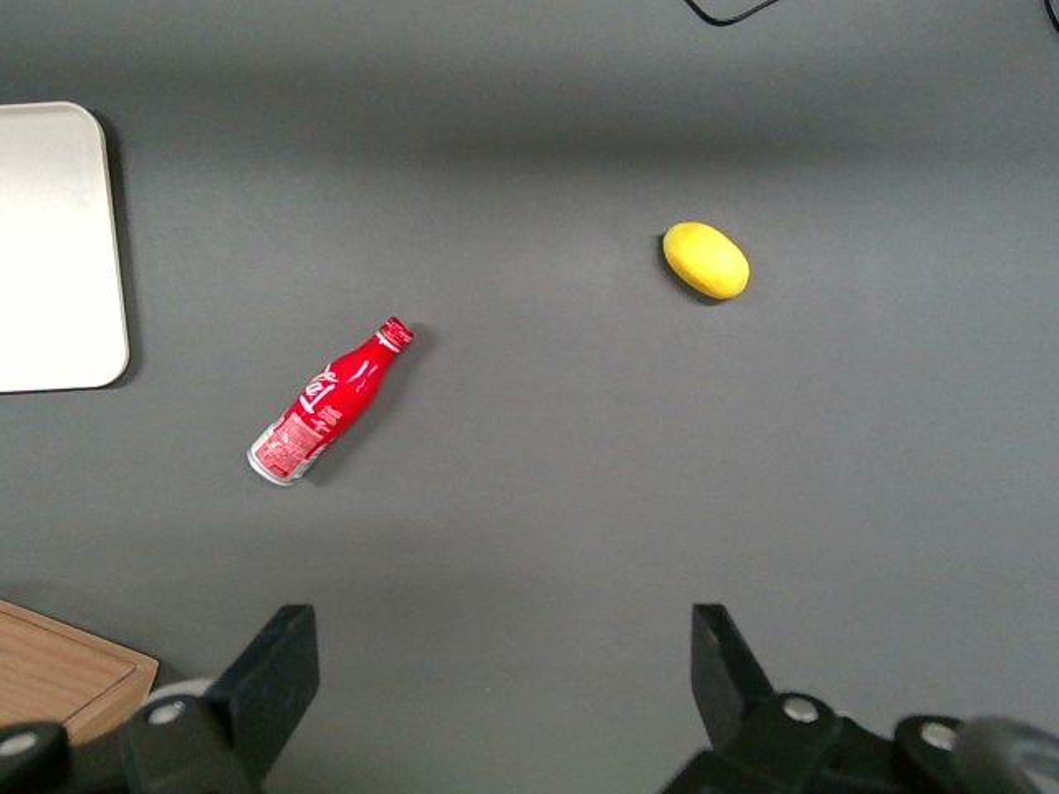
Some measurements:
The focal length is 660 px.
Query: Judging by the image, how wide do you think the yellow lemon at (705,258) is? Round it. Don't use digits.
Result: five centimetres
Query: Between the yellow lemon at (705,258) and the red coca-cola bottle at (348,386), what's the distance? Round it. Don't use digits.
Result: thirty-one centimetres
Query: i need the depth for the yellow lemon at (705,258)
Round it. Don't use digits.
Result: fifty-four centimetres
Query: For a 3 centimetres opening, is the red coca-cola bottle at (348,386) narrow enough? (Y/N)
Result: N
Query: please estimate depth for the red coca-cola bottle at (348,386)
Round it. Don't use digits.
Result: fifty-four centimetres
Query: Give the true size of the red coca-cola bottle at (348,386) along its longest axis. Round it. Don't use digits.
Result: eighteen centimetres
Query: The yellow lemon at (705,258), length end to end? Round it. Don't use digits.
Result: eight centimetres
